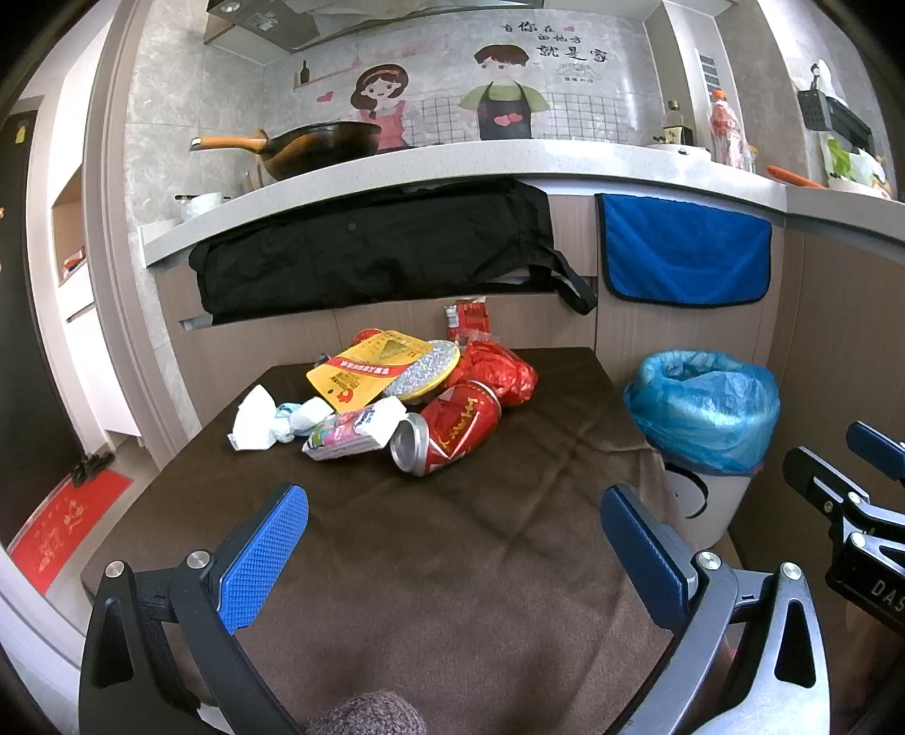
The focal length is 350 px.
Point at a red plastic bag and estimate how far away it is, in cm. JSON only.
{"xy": [488, 363], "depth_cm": 37.2}
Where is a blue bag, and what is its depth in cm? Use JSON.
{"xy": [708, 409], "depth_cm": 33.8}
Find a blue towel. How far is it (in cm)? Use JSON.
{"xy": [680, 254], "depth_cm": 43.8}
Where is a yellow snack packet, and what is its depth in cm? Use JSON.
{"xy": [350, 379], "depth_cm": 40.9}
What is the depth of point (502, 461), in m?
0.323
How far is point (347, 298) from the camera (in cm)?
54.1
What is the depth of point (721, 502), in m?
0.366
